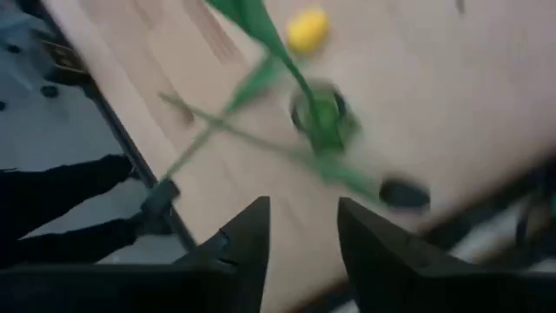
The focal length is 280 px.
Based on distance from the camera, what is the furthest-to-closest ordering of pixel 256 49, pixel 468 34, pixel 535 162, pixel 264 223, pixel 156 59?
1. pixel 156 59
2. pixel 256 49
3. pixel 468 34
4. pixel 535 162
5. pixel 264 223

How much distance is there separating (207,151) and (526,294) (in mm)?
336

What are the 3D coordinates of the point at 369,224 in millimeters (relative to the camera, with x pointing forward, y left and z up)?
(80, -26, -19)

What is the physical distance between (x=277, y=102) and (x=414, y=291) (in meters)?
0.283

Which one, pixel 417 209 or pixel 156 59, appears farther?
pixel 156 59

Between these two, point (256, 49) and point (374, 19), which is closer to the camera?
point (374, 19)

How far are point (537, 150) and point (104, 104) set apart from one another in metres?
0.500

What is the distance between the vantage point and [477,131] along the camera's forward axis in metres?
0.273

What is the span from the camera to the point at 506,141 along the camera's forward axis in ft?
0.878

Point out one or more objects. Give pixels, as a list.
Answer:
- green vase (321, 113)

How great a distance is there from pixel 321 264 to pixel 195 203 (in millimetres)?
171

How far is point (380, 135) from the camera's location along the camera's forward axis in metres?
0.296

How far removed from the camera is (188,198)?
355mm

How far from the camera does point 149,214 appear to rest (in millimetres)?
365

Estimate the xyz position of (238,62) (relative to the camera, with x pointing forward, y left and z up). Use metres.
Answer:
(0.334, 0.049, 0.115)

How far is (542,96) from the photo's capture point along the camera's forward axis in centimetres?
25.9

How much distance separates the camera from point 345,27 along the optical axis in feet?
0.994

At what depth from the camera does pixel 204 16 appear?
34.5cm
